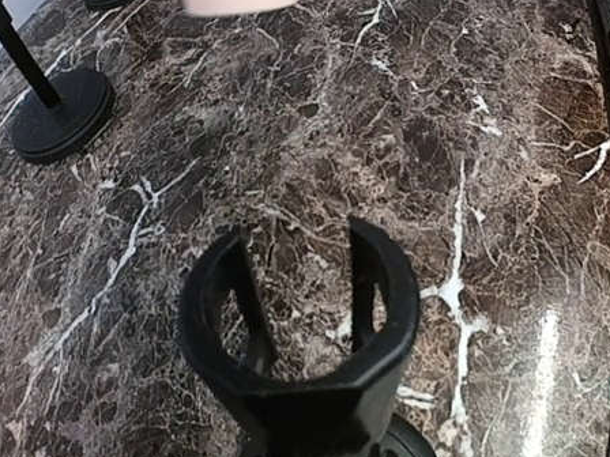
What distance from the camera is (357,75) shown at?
0.371m

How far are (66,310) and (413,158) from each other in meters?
0.268

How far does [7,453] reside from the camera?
0.248 metres

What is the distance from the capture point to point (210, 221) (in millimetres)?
318

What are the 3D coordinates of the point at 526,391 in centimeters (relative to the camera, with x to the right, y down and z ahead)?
(12.4, 9.2, 23.2)

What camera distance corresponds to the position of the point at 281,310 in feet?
0.914

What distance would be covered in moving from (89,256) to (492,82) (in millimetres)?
342

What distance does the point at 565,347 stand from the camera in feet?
0.786

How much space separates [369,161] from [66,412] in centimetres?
26.9

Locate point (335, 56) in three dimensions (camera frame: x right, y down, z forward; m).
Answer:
(0.026, -0.149, 0.387)

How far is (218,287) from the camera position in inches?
3.43

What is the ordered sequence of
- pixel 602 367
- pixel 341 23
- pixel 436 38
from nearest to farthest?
pixel 602 367, pixel 436 38, pixel 341 23

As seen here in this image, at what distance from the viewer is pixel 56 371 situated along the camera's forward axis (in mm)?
275

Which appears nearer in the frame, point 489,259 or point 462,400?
point 462,400

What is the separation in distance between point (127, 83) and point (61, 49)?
0.481 feet

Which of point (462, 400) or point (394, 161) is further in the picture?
point (394, 161)

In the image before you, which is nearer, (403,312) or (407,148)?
(403,312)

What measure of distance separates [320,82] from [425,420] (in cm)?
26.9

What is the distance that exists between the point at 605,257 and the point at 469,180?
10.8 cm

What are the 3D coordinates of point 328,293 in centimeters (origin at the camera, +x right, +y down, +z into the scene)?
(1.4, 3.9, 28.0)

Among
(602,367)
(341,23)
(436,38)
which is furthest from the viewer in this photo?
(341,23)

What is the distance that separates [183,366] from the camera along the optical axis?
268mm

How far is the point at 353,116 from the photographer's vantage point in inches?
13.72
